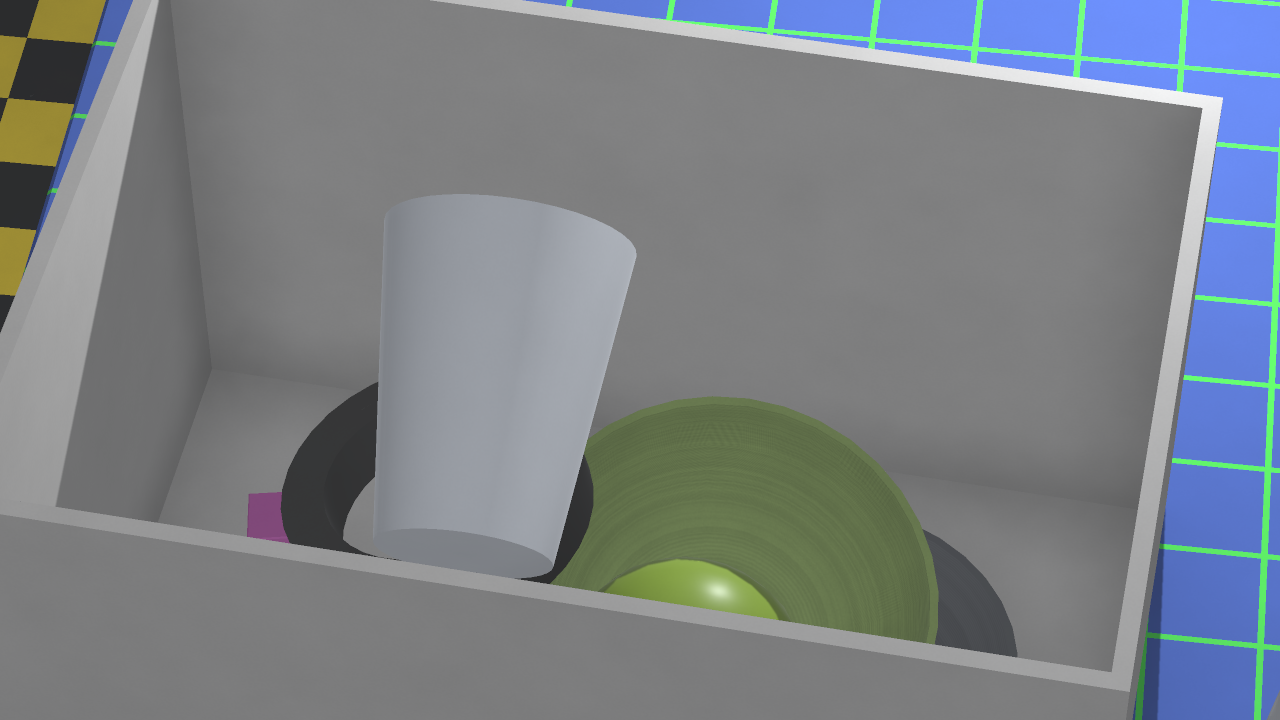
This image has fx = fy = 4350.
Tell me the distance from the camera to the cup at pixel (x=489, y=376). 4.7 feet
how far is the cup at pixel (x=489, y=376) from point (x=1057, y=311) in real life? 0.8 feet
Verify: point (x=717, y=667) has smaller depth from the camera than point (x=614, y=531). Yes
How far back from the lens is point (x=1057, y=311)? 5.2 feet
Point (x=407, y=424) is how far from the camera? 4.7 feet
